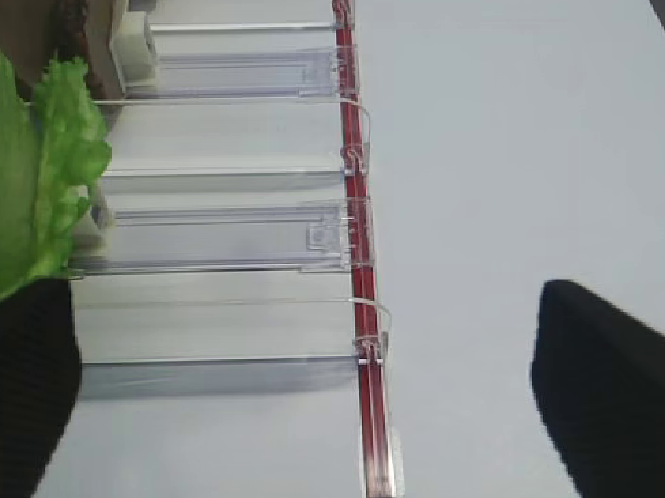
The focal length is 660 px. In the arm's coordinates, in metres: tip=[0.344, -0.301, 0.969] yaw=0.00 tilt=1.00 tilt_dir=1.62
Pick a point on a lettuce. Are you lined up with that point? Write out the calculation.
Lettuce: at (15, 189)
Going straight down, the gripper lands at: (335, 493)
Error right in the picture ≈ -0.103 m
Error up in the picture ≈ 0.076 m
Picture right, in the arm's axes = (cos(yaw), sin(yaw)) = (cos(0.00), sin(0.00)) = (1.000, 0.000)
Picture up, in the arm's axes = (-sin(yaw), cos(yaw)) = (0.000, 1.000)
Move = error right × picture right + error up × picture up = -0.103 × (1.000, 0.000) + 0.076 × (0.000, 1.000) = (-0.103, 0.076) m
Target = tip + move = (0.344, -0.301) + (-0.103, 0.076) = (0.241, -0.225) m
Distance to move = √((-0.103)² + 0.076²) = 0.128 m
Lined up (within 0.02 m)? 0.128 ≥ 0.02, so no
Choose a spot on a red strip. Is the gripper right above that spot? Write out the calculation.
Red strip: at (348, 142)
Going straight down, the gripper lands at: (335, 493)
Error right in the picture ≈ 0.011 m
Error up in the picture ≈ 0.179 m
Picture right, in the arm's axes = (cos(yaw), sin(yaw)) = (cos(0.00), sin(0.00)) = (1.000, 0.000)
Picture up, in the arm's axes = (-sin(yaw), cos(yaw)) = (0.000, 1.000)
Move = error right × picture right + error up × picture up = 0.011 × (1.000, 0.000) + 0.179 × (0.000, 1.000) = (0.011, 0.179) m
Target = tip + move = (0.344, -0.301) + (0.011, 0.179) = (0.355, -0.122) m
Distance to move = √(0.011² + 0.179²) = 0.179 m
Lined up (within 0.02 m)? 0.179 ≥ 0.02, so no
